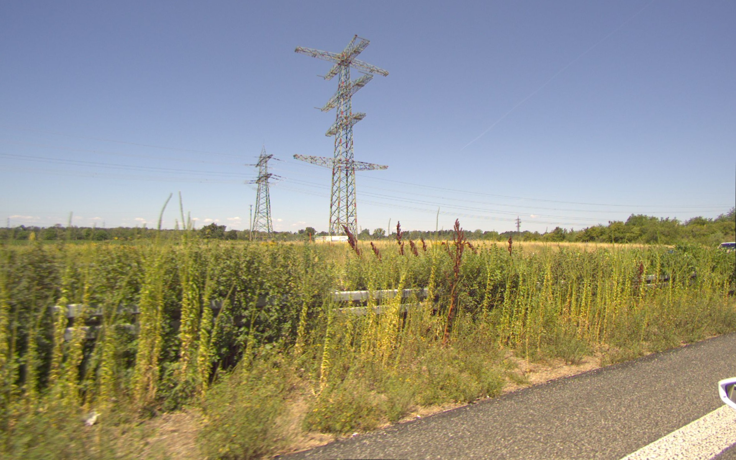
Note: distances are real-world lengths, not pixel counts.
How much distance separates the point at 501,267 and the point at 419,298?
1.33 meters

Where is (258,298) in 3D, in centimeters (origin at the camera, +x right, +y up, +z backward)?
(-115, -65, -388)

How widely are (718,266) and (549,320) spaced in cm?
774

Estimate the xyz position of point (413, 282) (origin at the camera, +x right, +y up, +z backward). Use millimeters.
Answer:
(555, -632, -4967)

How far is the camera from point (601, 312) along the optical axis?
639 cm

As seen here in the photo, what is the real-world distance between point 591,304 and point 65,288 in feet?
22.5

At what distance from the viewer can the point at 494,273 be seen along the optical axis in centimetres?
549

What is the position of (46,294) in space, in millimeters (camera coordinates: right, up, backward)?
(-2747, -501, -3199)

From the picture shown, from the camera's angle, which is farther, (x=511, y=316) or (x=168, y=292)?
(x=511, y=316)

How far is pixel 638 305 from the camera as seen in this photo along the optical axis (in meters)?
6.39

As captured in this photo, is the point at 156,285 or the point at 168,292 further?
the point at 168,292

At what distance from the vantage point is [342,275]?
4772 mm

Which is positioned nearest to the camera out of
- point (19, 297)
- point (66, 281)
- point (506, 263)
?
point (19, 297)

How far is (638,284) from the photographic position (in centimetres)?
771

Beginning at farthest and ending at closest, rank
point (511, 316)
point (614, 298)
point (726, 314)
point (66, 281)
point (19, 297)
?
1. point (726, 314)
2. point (614, 298)
3. point (511, 316)
4. point (66, 281)
5. point (19, 297)

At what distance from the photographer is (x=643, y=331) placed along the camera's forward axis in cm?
575

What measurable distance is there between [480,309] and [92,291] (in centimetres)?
448

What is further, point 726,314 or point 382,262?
point 726,314

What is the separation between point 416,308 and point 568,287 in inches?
109

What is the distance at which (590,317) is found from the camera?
5.95m

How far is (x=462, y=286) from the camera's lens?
5373 millimetres

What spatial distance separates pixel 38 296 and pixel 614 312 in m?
7.02

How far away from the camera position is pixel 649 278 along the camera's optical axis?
731cm
